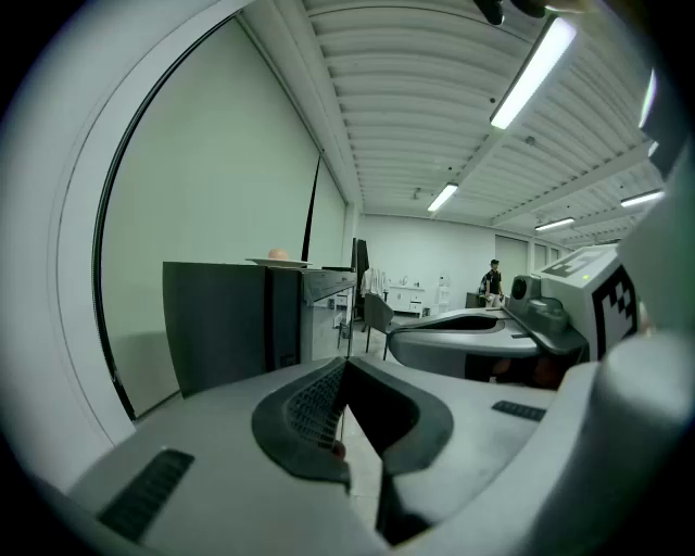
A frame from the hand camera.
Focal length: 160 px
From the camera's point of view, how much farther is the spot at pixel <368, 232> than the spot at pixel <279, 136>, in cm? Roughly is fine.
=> around 336 cm
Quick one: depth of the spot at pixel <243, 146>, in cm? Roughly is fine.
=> around 74 cm
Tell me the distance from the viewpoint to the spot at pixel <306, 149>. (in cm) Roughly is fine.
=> around 150 cm
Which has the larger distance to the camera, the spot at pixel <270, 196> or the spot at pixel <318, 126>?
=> the spot at pixel <318, 126>
